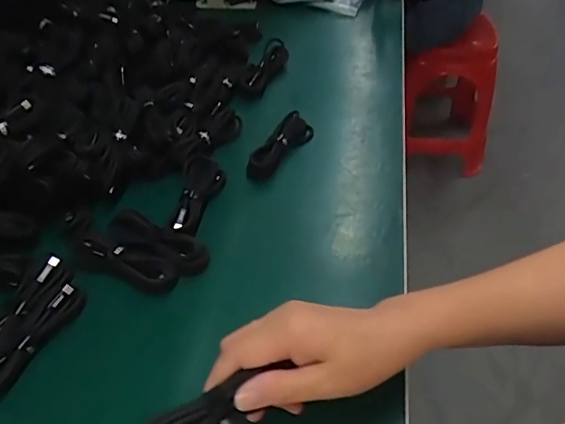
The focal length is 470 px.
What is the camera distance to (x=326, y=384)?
0.287 metres

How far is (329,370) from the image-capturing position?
286 millimetres

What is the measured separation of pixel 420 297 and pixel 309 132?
29.2 cm

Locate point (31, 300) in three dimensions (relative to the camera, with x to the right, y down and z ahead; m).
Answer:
(-0.224, 0.079, 0.418)

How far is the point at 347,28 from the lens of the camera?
29.91 inches

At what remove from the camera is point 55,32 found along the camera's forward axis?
0.592m

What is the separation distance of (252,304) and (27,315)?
1.018 ft

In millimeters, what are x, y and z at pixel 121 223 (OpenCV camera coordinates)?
(-158, 12, 461)

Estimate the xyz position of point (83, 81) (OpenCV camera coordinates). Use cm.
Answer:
(-23.3, -15.4, 55.0)

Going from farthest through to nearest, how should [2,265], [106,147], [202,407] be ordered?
1. [106,147]
2. [2,265]
3. [202,407]

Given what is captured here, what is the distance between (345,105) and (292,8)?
259 mm

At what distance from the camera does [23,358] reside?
384 mm

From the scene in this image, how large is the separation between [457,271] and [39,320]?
1680mm

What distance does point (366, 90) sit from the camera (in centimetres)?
63.9

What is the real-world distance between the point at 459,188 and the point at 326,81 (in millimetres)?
1241

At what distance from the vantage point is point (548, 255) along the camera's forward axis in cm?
37.6

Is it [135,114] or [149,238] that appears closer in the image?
[149,238]

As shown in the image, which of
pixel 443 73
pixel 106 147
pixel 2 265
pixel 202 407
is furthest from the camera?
pixel 443 73

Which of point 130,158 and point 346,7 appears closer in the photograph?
point 130,158

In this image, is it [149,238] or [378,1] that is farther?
[378,1]

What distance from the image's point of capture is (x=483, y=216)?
5.936 ft

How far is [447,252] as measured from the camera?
185.6 centimetres

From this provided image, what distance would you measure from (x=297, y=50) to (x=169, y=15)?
23.7cm
